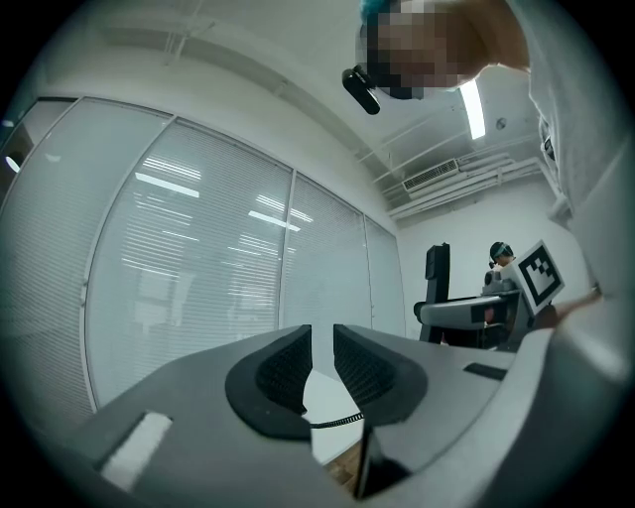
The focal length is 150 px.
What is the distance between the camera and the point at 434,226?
7.182ft

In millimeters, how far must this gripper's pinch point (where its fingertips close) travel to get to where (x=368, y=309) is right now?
1586

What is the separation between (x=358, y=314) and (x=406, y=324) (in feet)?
4.431

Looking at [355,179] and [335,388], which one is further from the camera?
[355,179]

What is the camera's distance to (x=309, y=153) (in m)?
1.464

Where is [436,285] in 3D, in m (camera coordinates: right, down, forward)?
(0.153, 0.041, 0.163)

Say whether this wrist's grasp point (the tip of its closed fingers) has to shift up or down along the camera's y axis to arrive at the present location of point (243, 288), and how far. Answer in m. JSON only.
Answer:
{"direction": "down", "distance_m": 0.145}

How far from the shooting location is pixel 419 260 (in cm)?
222.8

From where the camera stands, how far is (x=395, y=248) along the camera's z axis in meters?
2.390

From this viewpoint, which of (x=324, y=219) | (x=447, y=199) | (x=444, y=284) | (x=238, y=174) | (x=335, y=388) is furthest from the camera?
(x=447, y=199)

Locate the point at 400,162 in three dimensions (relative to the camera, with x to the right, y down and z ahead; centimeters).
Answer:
(139.6, -155.8, 212.8)

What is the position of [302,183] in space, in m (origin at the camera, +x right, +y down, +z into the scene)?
(-0.149, -0.657, 1.309)

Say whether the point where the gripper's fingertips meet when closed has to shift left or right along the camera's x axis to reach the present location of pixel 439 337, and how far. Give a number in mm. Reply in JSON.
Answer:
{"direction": "right", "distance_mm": 136}

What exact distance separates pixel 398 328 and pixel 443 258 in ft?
7.373

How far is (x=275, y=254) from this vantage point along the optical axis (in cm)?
98.1

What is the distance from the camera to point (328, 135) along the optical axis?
74.08 inches

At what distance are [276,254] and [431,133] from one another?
2.728 meters

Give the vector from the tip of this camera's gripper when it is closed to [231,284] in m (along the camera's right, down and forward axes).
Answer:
(-0.488, 0.117, 0.646)

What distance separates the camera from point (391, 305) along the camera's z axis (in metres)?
1.858

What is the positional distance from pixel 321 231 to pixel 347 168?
1261 mm

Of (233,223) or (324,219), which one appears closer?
(233,223)

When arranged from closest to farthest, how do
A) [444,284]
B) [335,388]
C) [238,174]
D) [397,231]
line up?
[444,284] < [335,388] < [238,174] < [397,231]

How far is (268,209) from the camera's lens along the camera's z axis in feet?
3.345

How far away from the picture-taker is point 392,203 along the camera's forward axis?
8.823 feet

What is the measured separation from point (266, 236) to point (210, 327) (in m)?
0.635

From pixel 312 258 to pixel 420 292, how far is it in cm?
199.8

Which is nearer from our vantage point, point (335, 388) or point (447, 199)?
point (335, 388)
